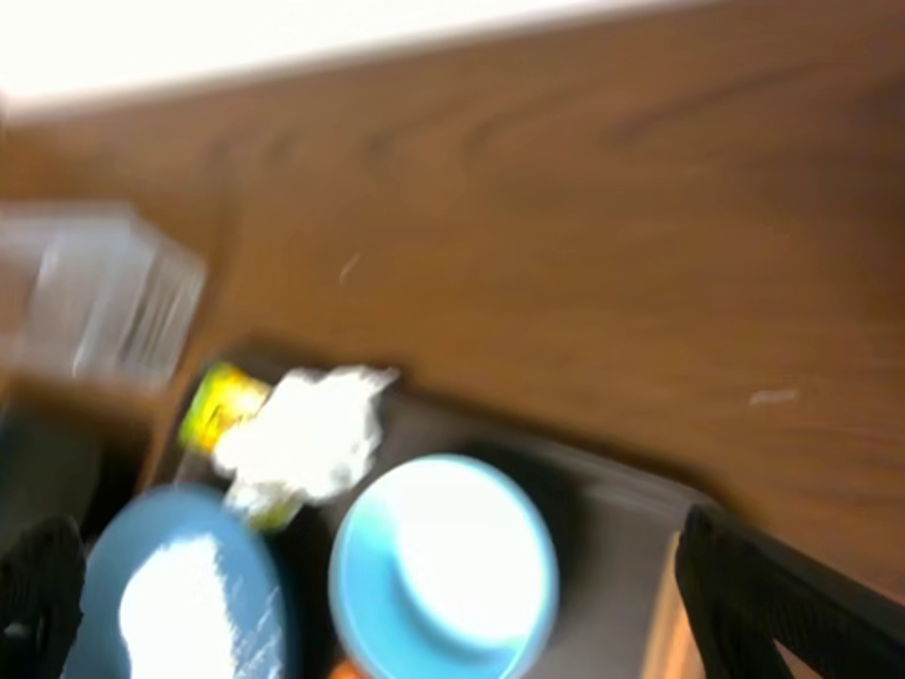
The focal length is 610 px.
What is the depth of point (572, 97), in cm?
42.0
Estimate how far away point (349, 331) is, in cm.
45.8
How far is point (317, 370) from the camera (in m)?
0.457
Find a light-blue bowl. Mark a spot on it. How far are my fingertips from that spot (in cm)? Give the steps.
Where the fingertips would meet: pixel (364, 561), depth ≈ 9.5 cm
Light-blue bowl: pixel (428, 578), depth ≈ 35.9 cm
Forward = object depth − fingertip depth = 35.9 − 9.5 = 26.4 cm
Right of the fingertips ≈ 3.7 cm
Down from the fingertips ≈ 10.7 cm
Distance = √(forward² + right² + down²) = √(26.4² + 3.7² + 10.7²) = 28.7 cm
